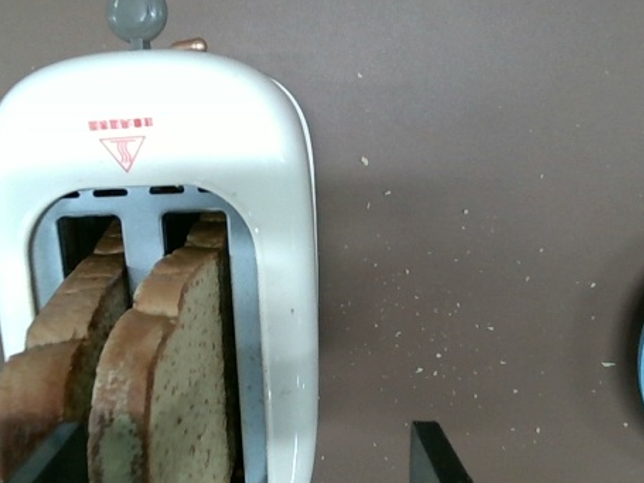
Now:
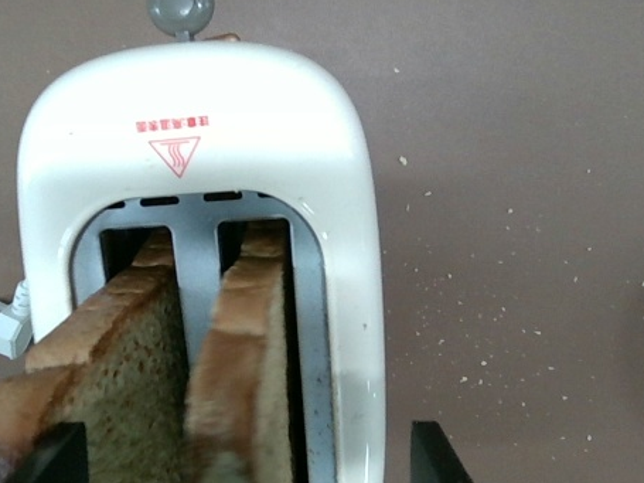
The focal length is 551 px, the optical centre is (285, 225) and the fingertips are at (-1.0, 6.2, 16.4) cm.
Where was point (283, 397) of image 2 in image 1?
[210, 374]
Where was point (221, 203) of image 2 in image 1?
[165, 196]
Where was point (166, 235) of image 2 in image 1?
[118, 224]
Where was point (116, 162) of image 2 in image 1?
[70, 157]
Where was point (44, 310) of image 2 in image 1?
[8, 289]
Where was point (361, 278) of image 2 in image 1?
[290, 267]
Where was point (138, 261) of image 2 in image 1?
[99, 248]
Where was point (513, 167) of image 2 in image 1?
[469, 170]
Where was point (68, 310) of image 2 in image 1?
[30, 290]
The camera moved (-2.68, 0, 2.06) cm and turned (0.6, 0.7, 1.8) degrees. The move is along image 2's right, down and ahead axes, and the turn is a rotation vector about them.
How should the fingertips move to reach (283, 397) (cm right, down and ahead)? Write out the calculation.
Match in image 1: (210, 374)
Lens distortion: small
Without the rotation = (210, 374) rotated by (-0.6, -0.7, -1.8) degrees = (208, 383)
Disparity in x = 208 - 283 = -75 px
Pixels from centre = 208 - 285 = -77 px
Depth = (focal length * move right - pixels from centre * move ahead) / disparity = (551 * (-2.68) - (-77) * 2.06) / (-75) = (-1476.68 - (-158.62)) / (-75) = -1318.06 / (-75) = 17.6 cm
Right of the camera = (x - centre x) * depth / focal length = (283 - 285) * 17.6 / 551 = -0.1 cm
Down from the camera = (y - centre y) * depth / focal length = (397 - 225) * 17.6 / 551 = 5.5 cm
Offset = (right, down, depth) - fingertips = (-0.1, 5.5, 17.6) - (-1.0, 6.2, 16.4) = (0.9, -0.7, 1.2) cm
Between the fingers? maybe
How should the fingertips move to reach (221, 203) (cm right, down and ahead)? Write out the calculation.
Match in image 1: (165, 196)
Lens distortion: small
Without the rotation = (165, 196) rotated by (-0.6, -0.7, -1.8) degrees = (157, 206)
Disparity in x = 157 - 221 = -64 px
Pixels from centre = 157 - 285 = -128 px
Depth = (focal length * move right - pixels from centre * move ahead) / disparity = (551 * (-2.68) - (-128) * 2.06) / (-64) = (-1476.68 - (-263.68)) / (-64) = -1213 / (-64) = 19.0 cm
Right of the camera = (x - centre x) * depth / focal length = (221 - 285) * 19.0 / 551 = -2.2 cm
Down from the camera = (y - centre y) * depth / focal length = (203 - 225) * 19.0 / 551 = -0.8 cm
Offset = (right, down, depth) - fingertips = (-2.2, -0.8, 19.0) - (-1.0, 6.2, 16.4) = (-1.2, -7.0, 2.6) cm
Between the fingers? no
